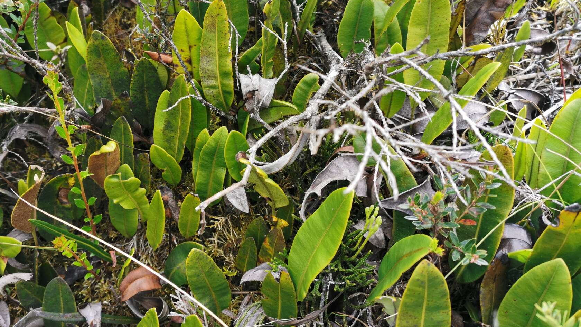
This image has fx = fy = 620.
**Of the silvery dried leaf at x=336, y=174 and the dry brown leaf at x=492, y=2, is the latter farther from the camera?
A: Yes
B: No**
A: Yes

**Relative to the camera, is point x=256, y=88 nearer than the pale dry stick at x=290, y=119?
A: No
B: Yes**
A: No

**Find the real distance, not the image one, between the green strap-shaped leaf at x=489, y=217 and the silvery dried leaf at x=336, y=174.
A: 143mm
B: 78mm**
A: 143mm

**is the green strap-shaped leaf at x=489, y=217 closer than 1000mm to the camera
A: No
B: Yes**
B: Yes

